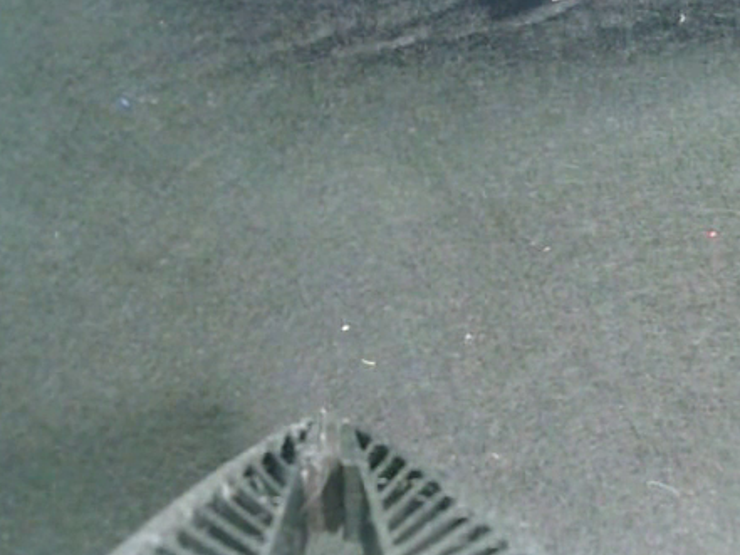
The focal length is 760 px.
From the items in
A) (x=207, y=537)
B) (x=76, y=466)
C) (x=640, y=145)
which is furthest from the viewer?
(x=640, y=145)

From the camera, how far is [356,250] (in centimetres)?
17.3

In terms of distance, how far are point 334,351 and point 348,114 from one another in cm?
5.8

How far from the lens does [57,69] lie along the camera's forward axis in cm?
18.0

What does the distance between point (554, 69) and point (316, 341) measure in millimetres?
92

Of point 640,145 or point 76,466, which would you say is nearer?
point 76,466

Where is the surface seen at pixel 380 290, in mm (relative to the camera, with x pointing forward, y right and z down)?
(170, 2, 3)

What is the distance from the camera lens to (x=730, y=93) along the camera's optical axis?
196mm

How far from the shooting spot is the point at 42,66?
7.10 inches

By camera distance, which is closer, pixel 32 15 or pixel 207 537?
pixel 207 537

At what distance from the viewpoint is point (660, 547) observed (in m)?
0.158

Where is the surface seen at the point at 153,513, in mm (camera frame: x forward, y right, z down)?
(151, -43, 47)

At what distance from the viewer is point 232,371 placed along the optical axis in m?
0.162

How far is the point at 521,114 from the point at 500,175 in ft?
0.057

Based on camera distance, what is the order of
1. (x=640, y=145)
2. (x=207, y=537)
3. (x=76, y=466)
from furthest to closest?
(x=640, y=145)
(x=76, y=466)
(x=207, y=537)

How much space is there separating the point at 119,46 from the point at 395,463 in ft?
0.407

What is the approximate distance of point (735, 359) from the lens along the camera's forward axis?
17.3 cm

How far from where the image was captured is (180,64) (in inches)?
7.24

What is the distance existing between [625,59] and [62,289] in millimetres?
146

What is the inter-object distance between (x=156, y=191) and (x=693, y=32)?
0.464ft

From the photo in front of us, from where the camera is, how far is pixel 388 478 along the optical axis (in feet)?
0.377

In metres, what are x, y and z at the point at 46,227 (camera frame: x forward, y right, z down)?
(0.168, -0.071, -0.011)

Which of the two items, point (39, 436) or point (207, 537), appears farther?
point (39, 436)
